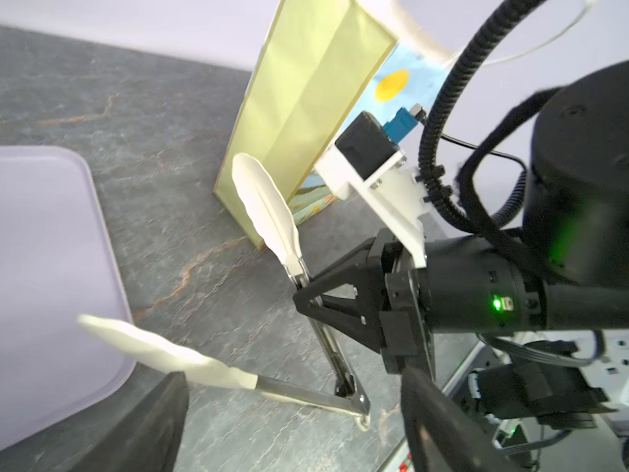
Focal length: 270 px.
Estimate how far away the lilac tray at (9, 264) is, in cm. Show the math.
Actual span ≈ 26.5 cm
Edge pixels: (18, 147), (18, 440)
Span in the image = 440 − 147 = 293 px
Distance from the camera = focal length × actual span ÷ span in the image = 270 × 26.5 ÷ 293 = 24.4 cm
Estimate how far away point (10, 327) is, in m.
0.218
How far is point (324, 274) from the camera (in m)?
0.207
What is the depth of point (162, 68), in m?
0.500
